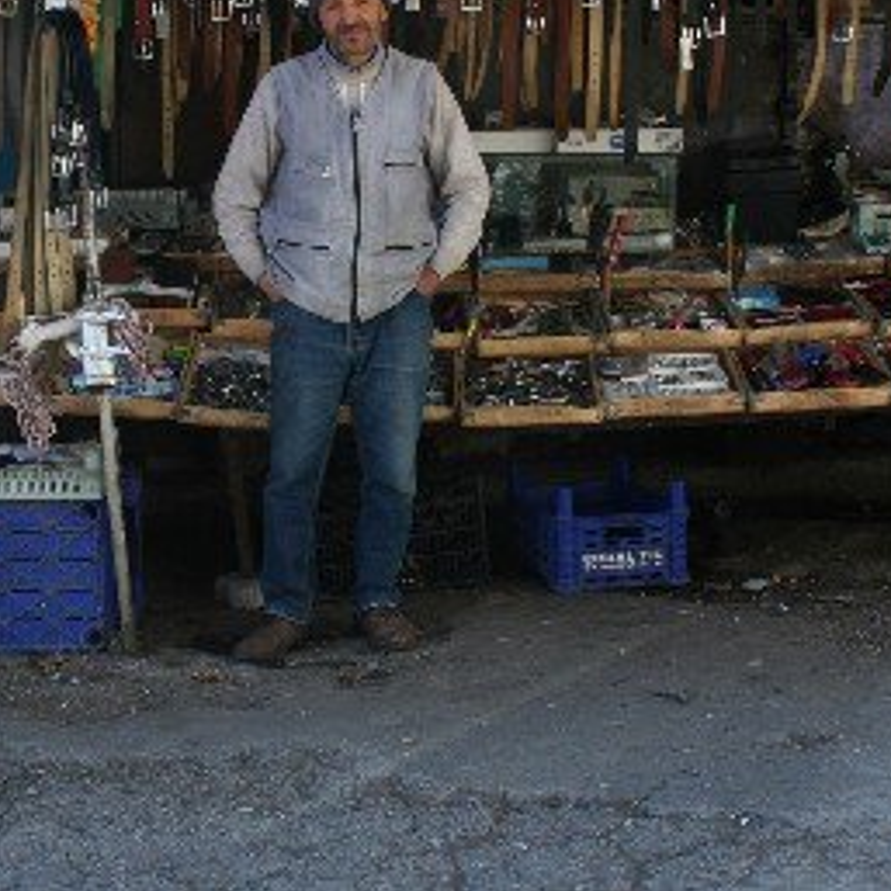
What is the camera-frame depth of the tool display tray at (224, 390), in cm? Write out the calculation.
Edges: (180, 385), (270, 385)
Physical size across the view: about 28.9 cm
Size in pixels = 270 - 180 = 90 px
Focal length: about 1750 px
Distance from the camera = focal length * physical size / size in pixels = 1750 * 28.9 / 90 = 561.9 cm
